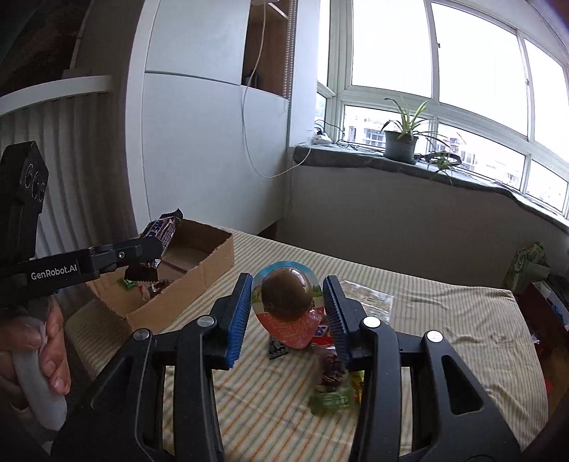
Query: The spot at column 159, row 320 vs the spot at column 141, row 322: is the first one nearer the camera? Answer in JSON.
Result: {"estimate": false}
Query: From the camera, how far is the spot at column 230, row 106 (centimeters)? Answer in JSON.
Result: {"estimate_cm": 51.5}
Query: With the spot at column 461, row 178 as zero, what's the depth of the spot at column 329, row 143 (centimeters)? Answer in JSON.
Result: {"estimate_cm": 47.9}
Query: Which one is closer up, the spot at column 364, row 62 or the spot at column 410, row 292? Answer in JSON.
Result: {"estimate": "spot at column 410, row 292"}
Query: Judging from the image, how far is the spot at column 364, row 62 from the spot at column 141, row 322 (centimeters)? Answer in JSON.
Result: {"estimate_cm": 174.1}
